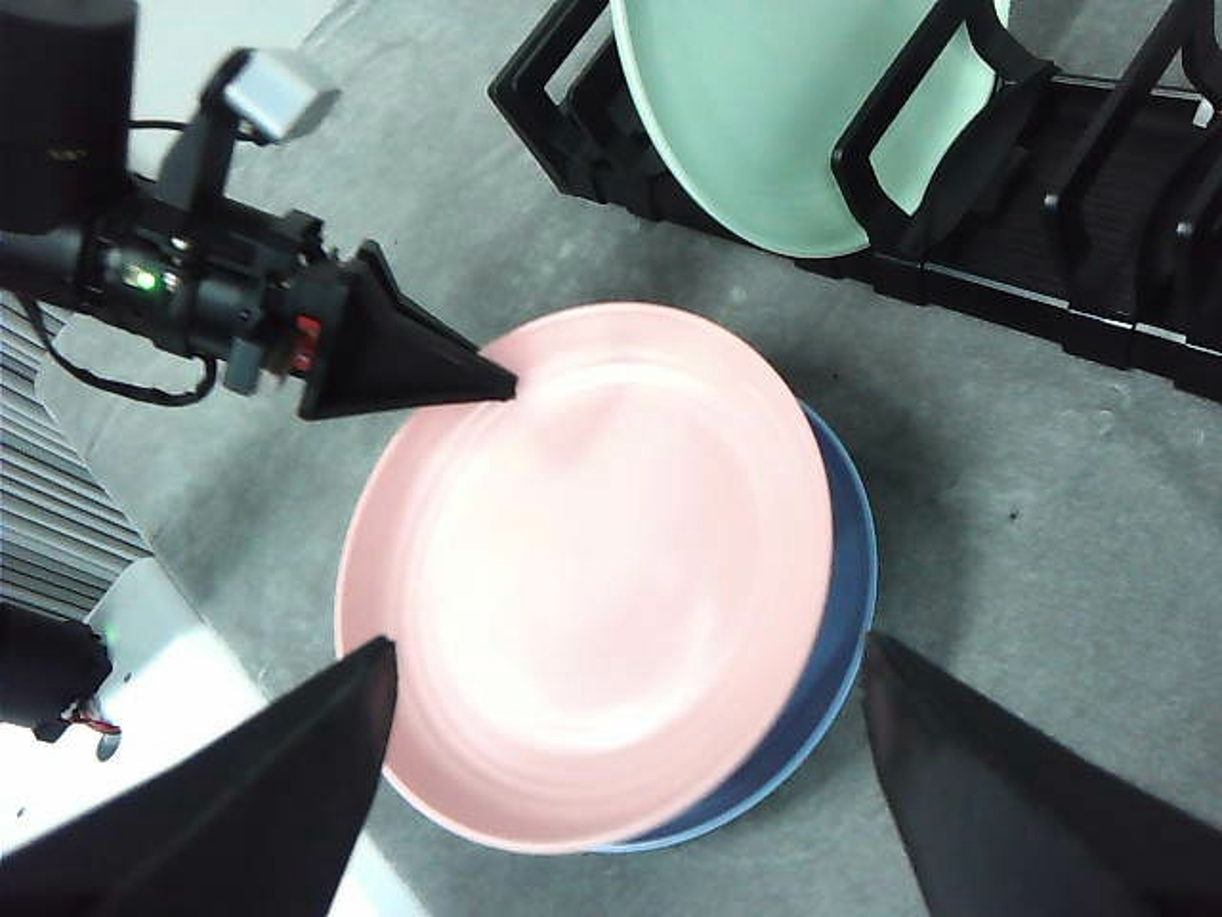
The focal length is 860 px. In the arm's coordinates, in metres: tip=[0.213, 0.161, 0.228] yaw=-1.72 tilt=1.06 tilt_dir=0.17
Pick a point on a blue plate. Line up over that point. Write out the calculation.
Blue plate: pixel (833, 663)
Where the gripper would land: (944, 879)
Offset right in the image ≈ -0.019 m
Offset up in the image ≈ 0.066 m
Image right, in the arm's axes = (cos(yaw), sin(yaw)) = (cos(-1.72), sin(-1.72)) = (-0.149, -0.989)
Image up, in the arm's axes = (-sin(yaw), cos(yaw)) = (0.989, -0.149)
Move = offset right * image right + offset up * image up = -0.019 * (-0.149, -0.989) + 0.066 * (0.989, -0.149) = (0.068, 0.009) m
Goal = tip + move = (0.213, 0.161) + (0.068, 0.009) = (0.281, 0.170) m
Distance to move = sqrt(0.068^2 + 0.009^2) = 0.069 m
Lined up to begin with (within 0.02 m)? 0.069 >= 0.02, so no
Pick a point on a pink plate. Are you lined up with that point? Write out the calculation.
Pink plate: pixel (592, 558)
Where the gripper would land: (944, 879)
Offset right in the image ≈ -0.100 m
Offset up in the image ≈ 0.113 m
Image right, in the arm's axes = (cos(yaw), sin(yaw)) = (cos(-1.72), sin(-1.72)) = (-0.149, -0.989)
Image up, in the arm's axes = (-sin(yaw), cos(yaw)) = (0.989, -0.149)
Move = offset right * image right + offset up * image up = -0.100 * (-0.149, -0.989) + 0.113 * (0.989, -0.149) = (0.127, 0.082) m
Goal = tip + move = (0.213, 0.161) + (0.127, 0.082) = (0.340, 0.243) m
Distance to move = sqrt(0.127^2 + 0.082^2) = 0.151 m
Lined up (within 0.02 m)? 0.151 >= 0.02, so no
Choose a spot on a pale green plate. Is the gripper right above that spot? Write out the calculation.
Pale green plate: pixel (749, 86)
Where the gripper would land: (944, 879)
Offset right in the image ≈ 0.003 m
Offset up in the image ≈ 0.267 m
Image right, in the arm's axes = (cos(yaw), sin(yaw)) = (cos(-1.72), sin(-1.72)) = (-0.149, -0.989)
Image up, in the arm's axes = (-sin(yaw), cos(yaw)) = (0.989, -0.149)
Move = offset right * image right + offset up * image up = 0.003 * (-0.149, -0.989) + 0.267 * (0.989, -0.149) = (0.264, -0.043) m
Goal = tip + move = (0.213, 0.161) + (0.264, -0.043) = (0.477, 0.118) m
Distance to move = sqrt(0.264^2 + (-0.043)^2) = 0.267 m
Lined up (within 0.02 m)? 0.267 >= 0.02, so no
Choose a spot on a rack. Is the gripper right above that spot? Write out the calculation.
Rack: pixel (1066, 220)
Where the gripper would land: (944, 879)
Offset right in the image ≈ 0.090 m
Offset up in the image ≈ 0.179 m
Image right, in the arm's axes = (cos(yaw), sin(yaw)) = (cos(-1.72), sin(-1.72)) = (-0.149, -0.989)
Image up, in the arm's axes = (-sin(yaw), cos(yaw)) = (0.989, -0.149)
Move = offset right * image right + offset up * image up = 0.090 * (-0.149, -0.989) + 0.179 * (0.989, -0.149) = (0.164, -0.116) m
Goal = tip + move = (0.213, 0.161) + (0.164, -0.116) = (0.377, 0.045) m
Distance to move = sqrt(0.164^2 + (-0.116)^2) = 0.201 m
Lined up (within 0.02 m)? 0.201 >= 0.02, so no
